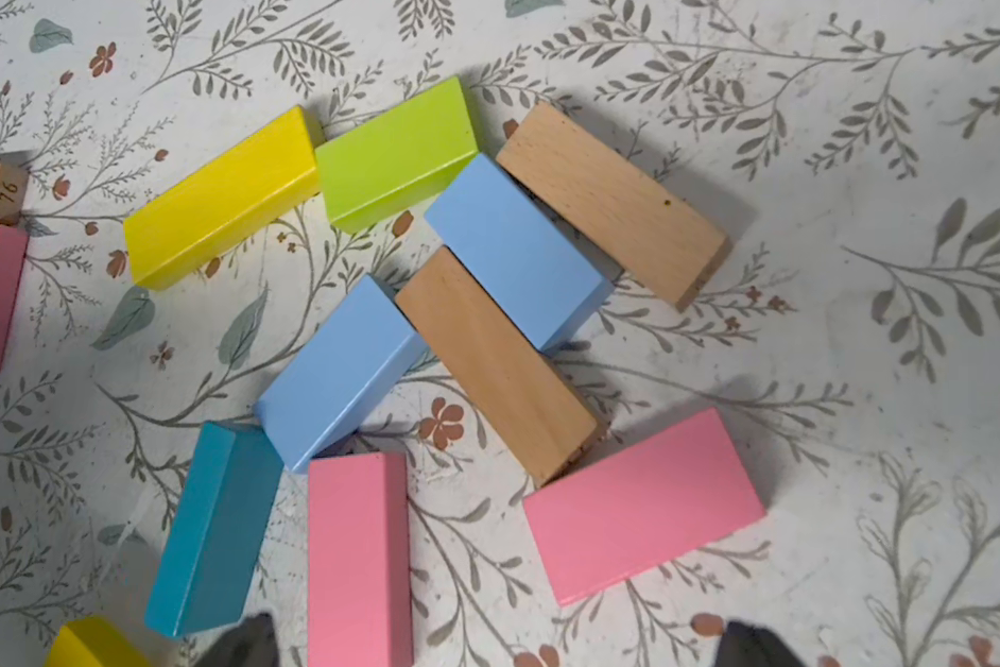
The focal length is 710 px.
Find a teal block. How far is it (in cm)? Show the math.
Location: (219, 528)
Edges: (174, 519), (261, 545)
Apparent size = sqrt((261 - 174)^2 + (545 - 519)^2) = 91 px
Physical size ≈ 3.0 cm
Depth = focal length * physical size / apparent size = 710 * 3.0 / 91 = 23.4 cm
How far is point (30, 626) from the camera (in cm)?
27.4
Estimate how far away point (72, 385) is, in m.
0.297
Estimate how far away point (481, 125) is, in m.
0.256
